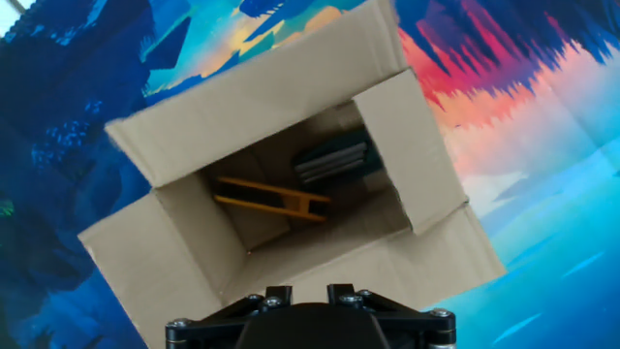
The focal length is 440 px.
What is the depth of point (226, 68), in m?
0.45
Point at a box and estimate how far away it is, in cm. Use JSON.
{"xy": [188, 252], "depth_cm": 33.2}
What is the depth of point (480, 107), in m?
0.45
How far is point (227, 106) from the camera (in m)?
0.30
